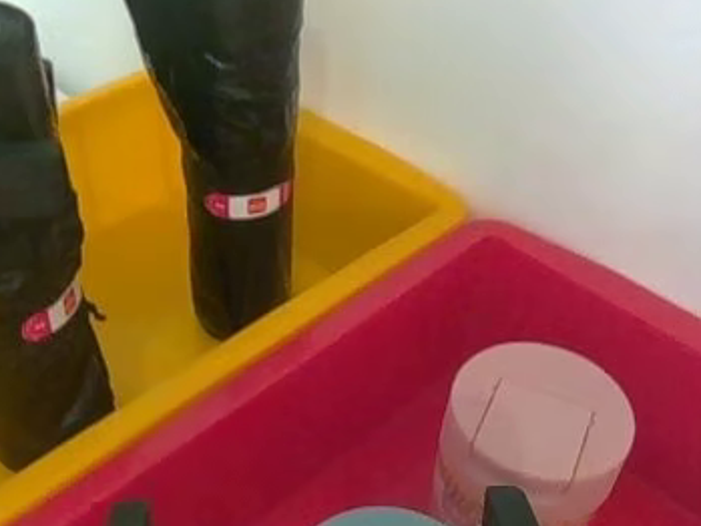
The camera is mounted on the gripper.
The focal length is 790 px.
Measured point to point, the pink canister at <535, 432> and point <555, 460> are one centimetre apart.
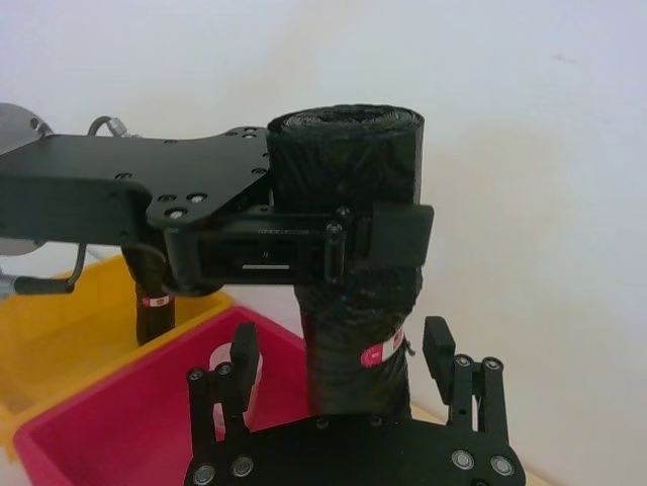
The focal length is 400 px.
Measured point to point, the small red label at <376, 354> and point <614, 80> are twenty-three centimetres apart.
